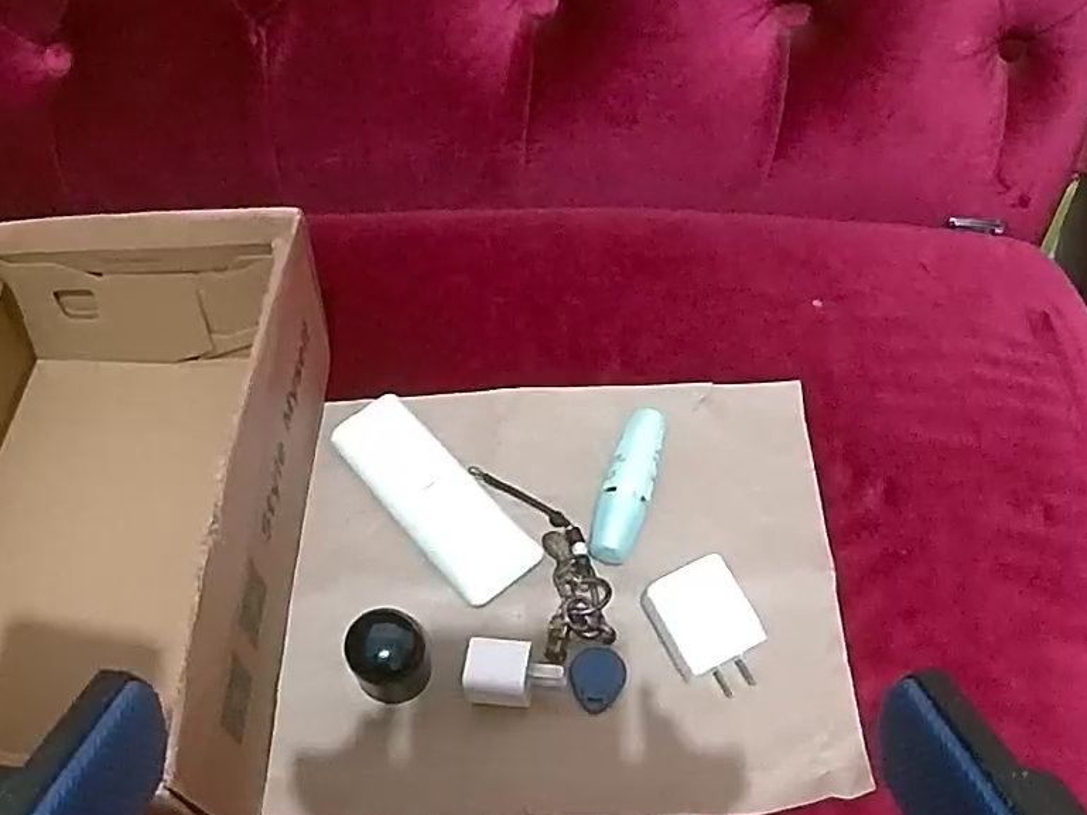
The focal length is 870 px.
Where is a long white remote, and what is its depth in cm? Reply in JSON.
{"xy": [434, 499], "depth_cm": 44.6}
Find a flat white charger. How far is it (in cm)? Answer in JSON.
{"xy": [700, 616], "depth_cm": 40.5}
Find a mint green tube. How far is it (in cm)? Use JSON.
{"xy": [629, 485], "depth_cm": 44.7}
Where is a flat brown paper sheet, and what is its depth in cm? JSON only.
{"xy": [754, 719], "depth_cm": 39.4}
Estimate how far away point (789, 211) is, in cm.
63.1
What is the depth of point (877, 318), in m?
0.552
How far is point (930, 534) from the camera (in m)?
0.455
